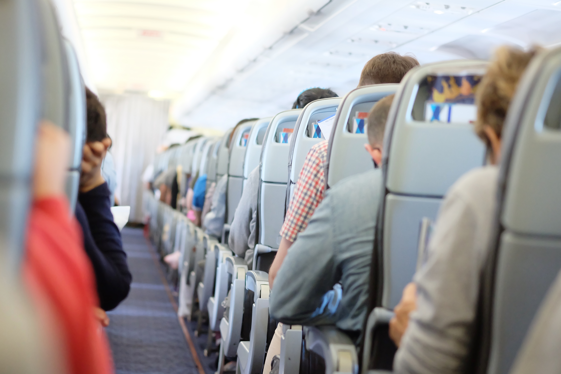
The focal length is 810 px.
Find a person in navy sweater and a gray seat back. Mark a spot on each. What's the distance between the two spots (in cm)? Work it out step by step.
Person in navy sweater: at (100, 215), depth: about 239.8 cm
Gray seat back: at (421, 166), depth: about 224.1 cm
Offset in the image plane: about 93.3 cm
Depth offset = 239.8 - 224.1 = 15.7 cm
Straight-line distance = sqrt(offset in the image plane^2 + depth offset^2) = sqrt(93.3^2 + 15.7^2) = 94.6 cm
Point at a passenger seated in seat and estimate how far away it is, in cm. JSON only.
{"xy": [335, 249], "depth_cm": 250.5}
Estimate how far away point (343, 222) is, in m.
2.490
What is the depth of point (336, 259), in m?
2.515
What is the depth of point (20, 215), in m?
1.570
